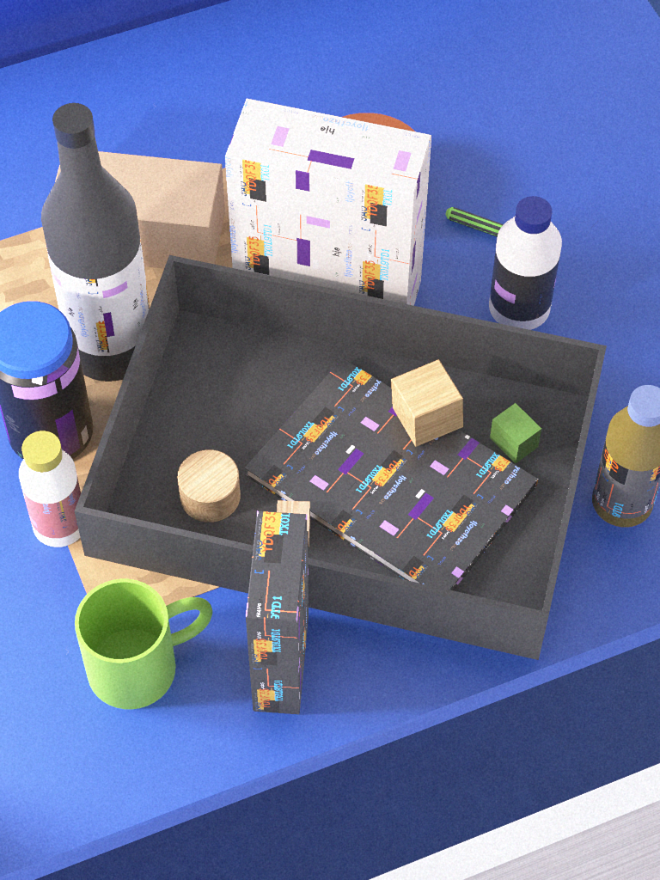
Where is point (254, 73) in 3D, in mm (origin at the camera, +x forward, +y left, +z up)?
(1846, 73, 354)

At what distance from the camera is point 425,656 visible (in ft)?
5.004

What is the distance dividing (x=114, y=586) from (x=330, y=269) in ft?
1.131

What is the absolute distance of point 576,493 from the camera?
5.262ft

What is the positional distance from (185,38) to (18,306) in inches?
18.33

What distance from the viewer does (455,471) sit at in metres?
1.595

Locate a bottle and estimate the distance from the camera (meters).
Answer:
(525, 265), 1.609 meters

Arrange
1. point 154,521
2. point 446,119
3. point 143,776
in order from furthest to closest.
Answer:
point 446,119 > point 154,521 > point 143,776

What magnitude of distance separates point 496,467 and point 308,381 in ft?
0.605

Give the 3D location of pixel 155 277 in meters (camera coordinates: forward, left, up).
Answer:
(1.718, 0.157, 0.147)

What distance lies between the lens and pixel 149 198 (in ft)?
5.500

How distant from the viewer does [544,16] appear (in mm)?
1886

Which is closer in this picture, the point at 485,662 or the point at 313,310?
the point at 485,662

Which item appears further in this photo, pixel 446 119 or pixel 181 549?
pixel 446 119

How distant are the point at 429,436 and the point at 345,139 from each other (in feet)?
0.844

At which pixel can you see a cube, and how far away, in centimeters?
(427, 402), 157.5 centimeters

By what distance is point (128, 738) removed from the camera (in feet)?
4.882

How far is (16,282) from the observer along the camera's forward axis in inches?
67.50

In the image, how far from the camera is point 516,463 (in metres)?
1.614
